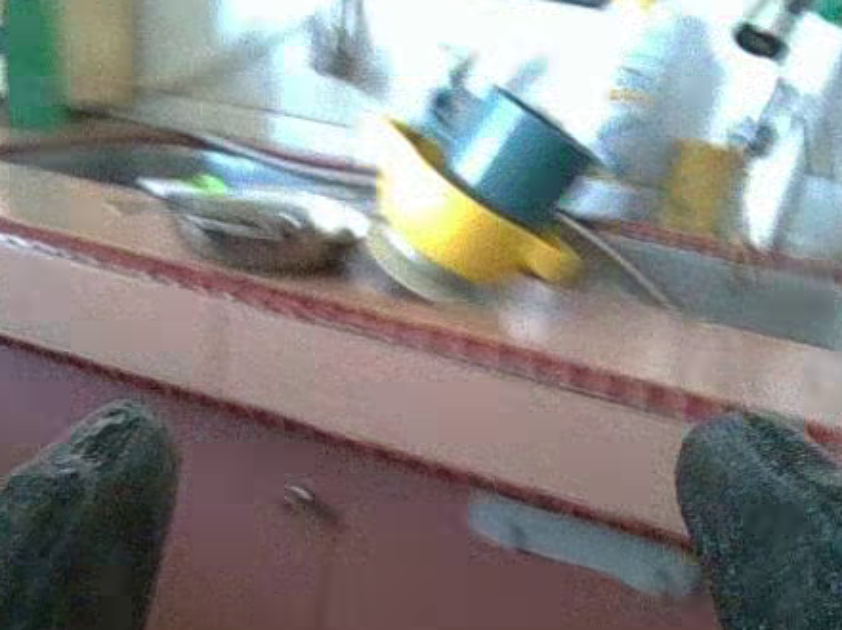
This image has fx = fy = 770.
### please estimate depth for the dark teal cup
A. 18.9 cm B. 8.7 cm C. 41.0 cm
C

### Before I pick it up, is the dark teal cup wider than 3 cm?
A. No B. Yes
B

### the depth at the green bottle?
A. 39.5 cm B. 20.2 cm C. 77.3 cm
C

